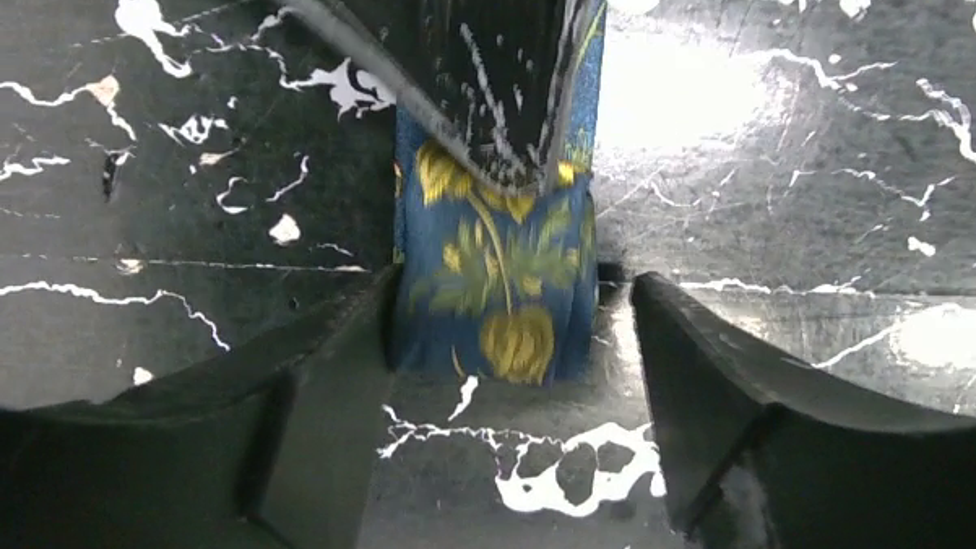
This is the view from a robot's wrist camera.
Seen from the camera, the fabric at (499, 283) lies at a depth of 12.8 centimeters.
